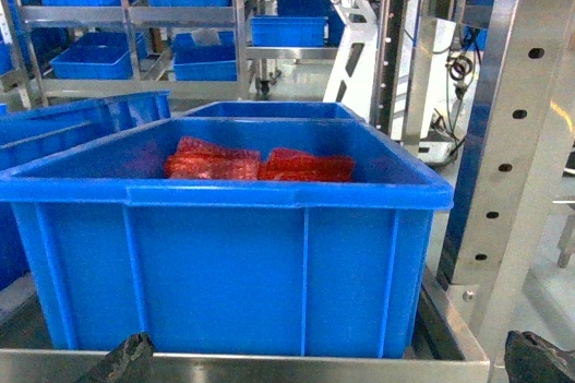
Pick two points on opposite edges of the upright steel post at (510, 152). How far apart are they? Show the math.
Real size ~ 9.6 cm
Endpoints: (467, 137), (561, 170)
Size in the image = sqrt((561 - 467)**2 + (170 - 137)**2) = 100 px
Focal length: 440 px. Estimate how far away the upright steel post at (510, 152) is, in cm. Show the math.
Depth = focal length * real size / size in the image = 440 * 9.6 / 100 = 42.2 cm
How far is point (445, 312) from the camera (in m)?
0.448
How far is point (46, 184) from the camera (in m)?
0.313
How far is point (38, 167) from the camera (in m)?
0.372
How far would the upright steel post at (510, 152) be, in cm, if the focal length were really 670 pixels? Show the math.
Depth = focal length * real size / size in the image = 670 * 9.6 / 100 = 64.3 cm
